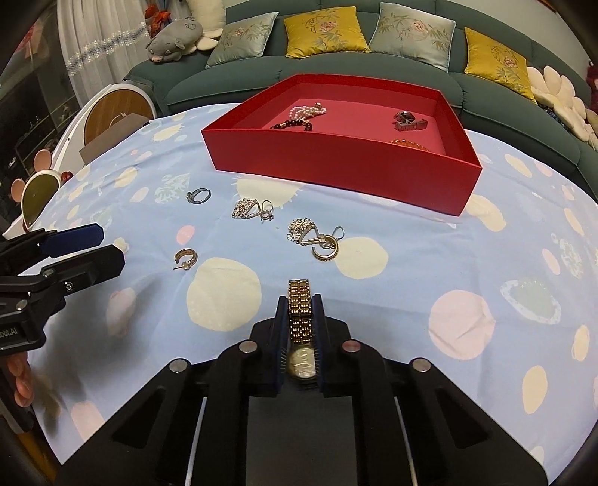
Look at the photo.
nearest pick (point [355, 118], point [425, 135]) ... point [425, 135]
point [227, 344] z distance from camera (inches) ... 4.6
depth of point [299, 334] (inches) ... 4.2
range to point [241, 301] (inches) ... 5.2
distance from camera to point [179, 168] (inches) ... 9.7
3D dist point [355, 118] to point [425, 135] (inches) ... 3.9
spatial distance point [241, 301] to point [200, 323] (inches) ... 1.2
